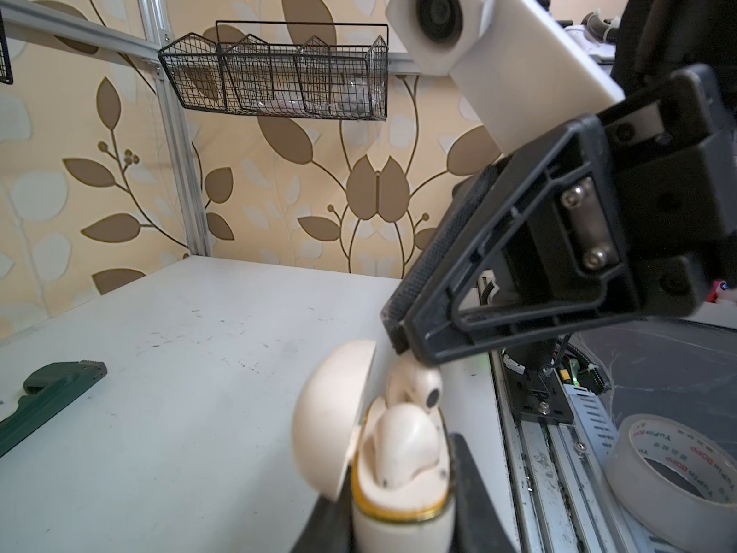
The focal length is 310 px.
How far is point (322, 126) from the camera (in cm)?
68.3
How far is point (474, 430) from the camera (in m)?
0.35
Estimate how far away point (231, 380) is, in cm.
39.7
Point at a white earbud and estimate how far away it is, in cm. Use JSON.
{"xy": [406, 434], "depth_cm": 6.5}
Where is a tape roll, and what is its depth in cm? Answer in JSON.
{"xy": [701, 521], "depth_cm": 23.8}
